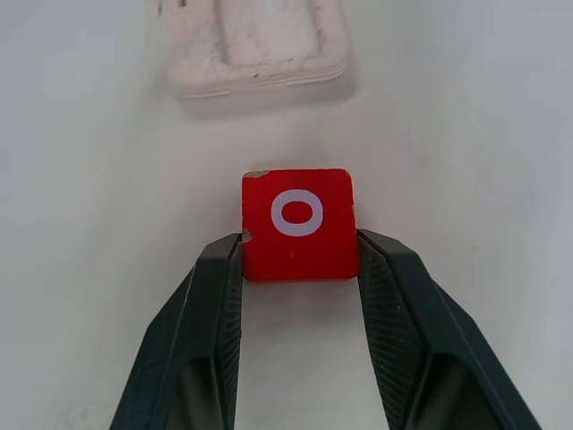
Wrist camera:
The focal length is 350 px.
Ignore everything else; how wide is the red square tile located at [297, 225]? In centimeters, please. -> 3.1 centimeters
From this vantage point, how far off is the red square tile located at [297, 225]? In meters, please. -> 0.096 meters
